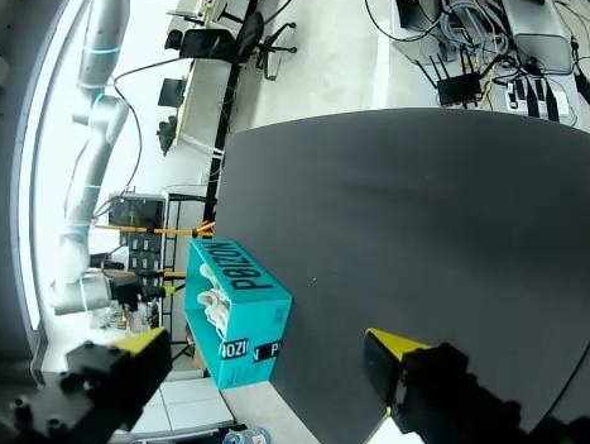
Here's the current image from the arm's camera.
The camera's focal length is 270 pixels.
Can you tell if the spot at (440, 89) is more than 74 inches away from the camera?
no
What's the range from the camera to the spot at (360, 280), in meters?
~0.457 meters
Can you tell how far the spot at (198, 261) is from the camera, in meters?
~0.865 meters
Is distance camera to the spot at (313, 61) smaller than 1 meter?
no
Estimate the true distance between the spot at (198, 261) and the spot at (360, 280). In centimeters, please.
~60.6 centimeters
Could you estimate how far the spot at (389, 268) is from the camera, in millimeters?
~409 millimeters
